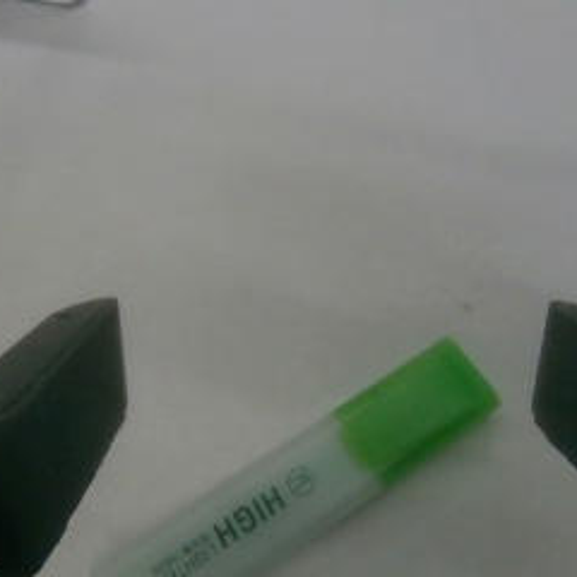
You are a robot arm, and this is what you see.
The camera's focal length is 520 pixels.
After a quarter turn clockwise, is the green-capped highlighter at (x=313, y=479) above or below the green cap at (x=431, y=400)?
above
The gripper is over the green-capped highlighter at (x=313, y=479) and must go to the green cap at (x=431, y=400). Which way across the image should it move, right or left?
right
